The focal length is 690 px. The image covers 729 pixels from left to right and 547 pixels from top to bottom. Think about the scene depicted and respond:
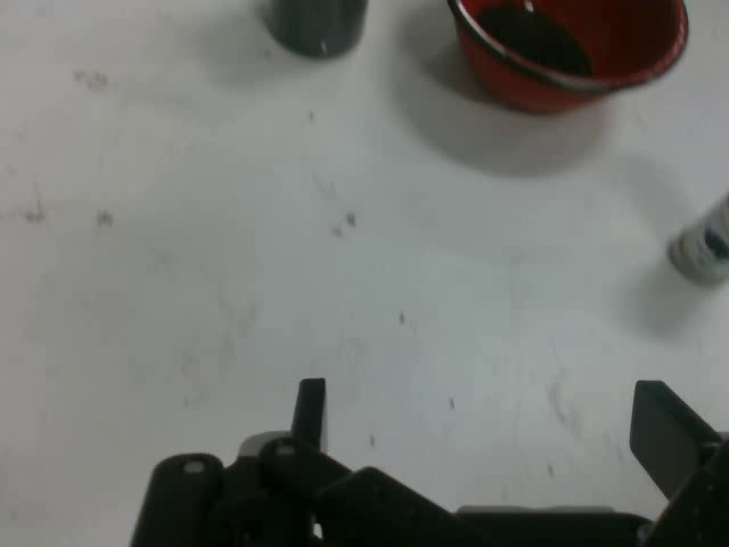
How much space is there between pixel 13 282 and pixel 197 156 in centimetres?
11.3

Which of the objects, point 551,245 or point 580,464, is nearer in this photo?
point 580,464

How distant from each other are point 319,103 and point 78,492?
24.7cm

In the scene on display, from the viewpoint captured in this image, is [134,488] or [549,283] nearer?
[134,488]

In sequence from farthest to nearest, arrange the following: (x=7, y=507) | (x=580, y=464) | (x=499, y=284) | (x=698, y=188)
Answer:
(x=698, y=188)
(x=499, y=284)
(x=580, y=464)
(x=7, y=507)

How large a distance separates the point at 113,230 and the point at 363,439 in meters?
0.163

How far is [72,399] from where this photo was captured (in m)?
0.306

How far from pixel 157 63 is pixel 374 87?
5.07 inches

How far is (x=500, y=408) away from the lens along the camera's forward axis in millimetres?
336

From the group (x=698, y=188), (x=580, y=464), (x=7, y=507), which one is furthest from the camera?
(x=698, y=188)

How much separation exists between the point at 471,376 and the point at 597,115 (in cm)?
20.6

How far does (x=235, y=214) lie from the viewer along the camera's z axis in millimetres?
365

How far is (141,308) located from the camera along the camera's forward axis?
0.332 m

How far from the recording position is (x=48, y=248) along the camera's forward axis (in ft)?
1.115

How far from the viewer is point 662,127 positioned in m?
0.446

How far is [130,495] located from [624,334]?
0.254 metres

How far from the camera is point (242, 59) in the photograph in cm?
42.0

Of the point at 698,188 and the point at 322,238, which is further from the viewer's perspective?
the point at 698,188

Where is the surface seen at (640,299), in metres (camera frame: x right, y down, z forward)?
(0.150, 0.014, 0.378)

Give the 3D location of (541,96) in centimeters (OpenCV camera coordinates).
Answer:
(10.0, -10.0, 39.1)

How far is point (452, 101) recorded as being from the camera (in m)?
0.429

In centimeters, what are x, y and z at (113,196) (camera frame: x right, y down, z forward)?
(-13.0, -4.0, 36.0)

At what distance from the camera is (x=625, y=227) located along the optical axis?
1.317ft
